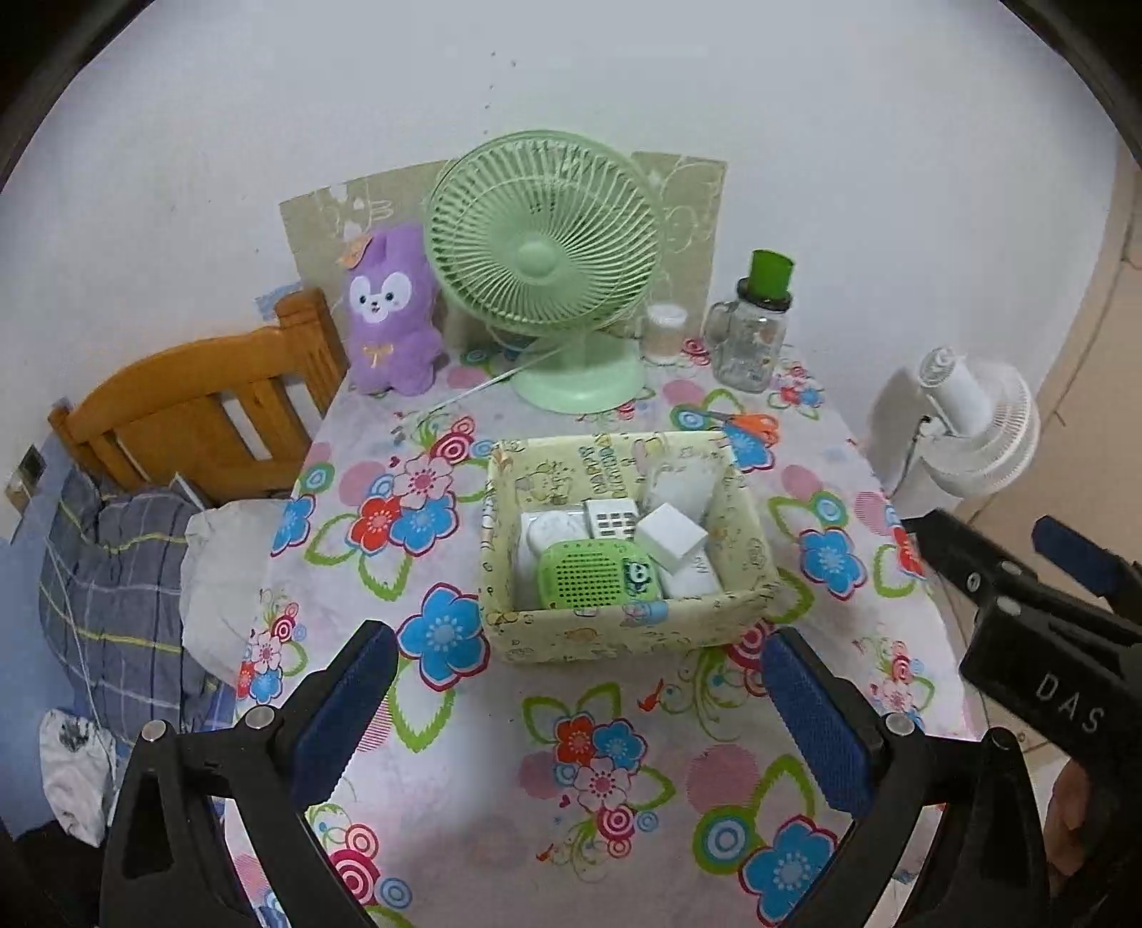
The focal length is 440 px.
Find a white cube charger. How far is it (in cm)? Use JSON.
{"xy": [668, 536], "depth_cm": 33.4}
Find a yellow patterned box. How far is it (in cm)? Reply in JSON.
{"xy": [537, 475], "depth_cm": 37.2}
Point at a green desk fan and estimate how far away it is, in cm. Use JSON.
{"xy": [544, 227], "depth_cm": 30.3}
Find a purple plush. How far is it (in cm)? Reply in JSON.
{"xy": [390, 285], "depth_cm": 46.1}
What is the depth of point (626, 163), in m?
0.27
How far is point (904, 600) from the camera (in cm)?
35.1
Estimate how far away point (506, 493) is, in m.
0.35
